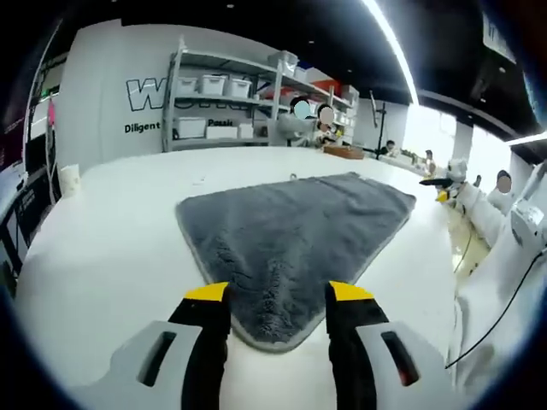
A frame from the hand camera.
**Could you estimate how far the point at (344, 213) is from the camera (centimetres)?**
34.4 cm

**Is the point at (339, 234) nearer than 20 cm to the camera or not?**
no

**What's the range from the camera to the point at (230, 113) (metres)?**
2.629 m

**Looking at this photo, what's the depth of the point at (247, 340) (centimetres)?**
11.7 cm

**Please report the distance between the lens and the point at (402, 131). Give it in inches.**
174.1 in

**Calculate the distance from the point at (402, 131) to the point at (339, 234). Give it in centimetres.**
617.0 cm

